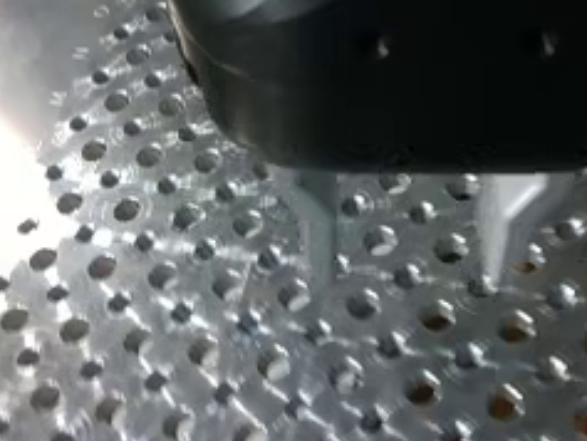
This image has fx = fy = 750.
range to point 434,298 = 19.7 cm.
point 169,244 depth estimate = 22.7 cm.
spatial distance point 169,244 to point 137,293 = 1.7 cm.
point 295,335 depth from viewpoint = 20.2 cm.
